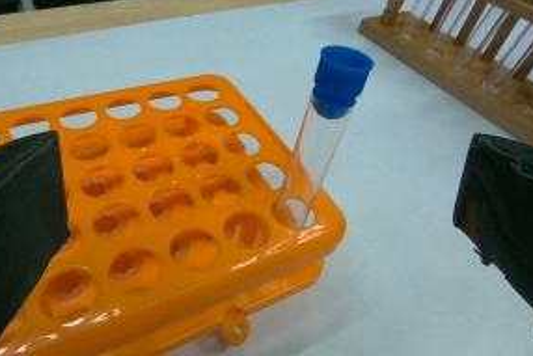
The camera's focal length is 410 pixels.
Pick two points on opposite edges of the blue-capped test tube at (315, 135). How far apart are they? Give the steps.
True span ≈ 1.4 cm
Opposite edges: (300, 129), (338, 144)
Span in pixels = √((338 - 300)² + (144 - 129)²) = 41 px
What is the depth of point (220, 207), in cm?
16.6
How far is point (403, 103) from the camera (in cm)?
32.4
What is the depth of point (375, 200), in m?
0.243
